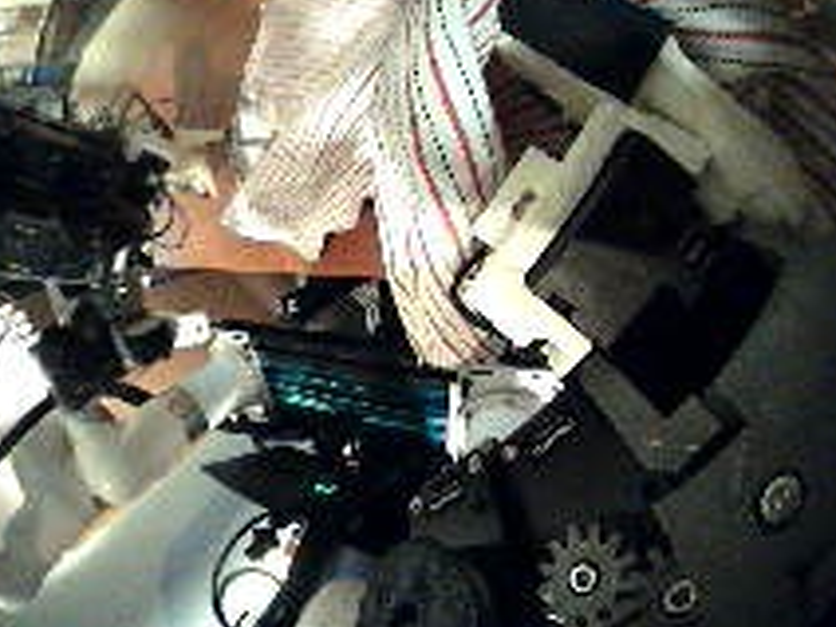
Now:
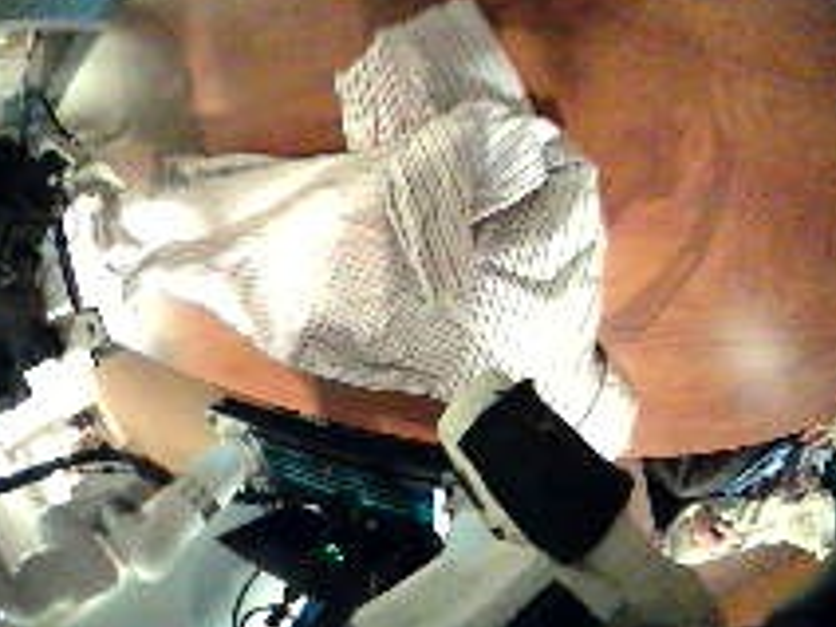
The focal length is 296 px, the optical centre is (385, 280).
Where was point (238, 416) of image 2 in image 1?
[241, 329]
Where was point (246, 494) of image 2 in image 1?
[238, 423]
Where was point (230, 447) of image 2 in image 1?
[226, 364]
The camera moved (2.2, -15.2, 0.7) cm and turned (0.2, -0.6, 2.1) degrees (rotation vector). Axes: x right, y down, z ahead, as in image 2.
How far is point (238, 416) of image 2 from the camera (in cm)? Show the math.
Same point in image 1: (241, 329)
Lens distortion: too large to triangulate
Estimated depth ≈ 48.6 cm
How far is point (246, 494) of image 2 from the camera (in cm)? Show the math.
Same point in image 1: (238, 423)
Lens distortion: too large to triangulate
Estimated depth ≈ 48.6 cm
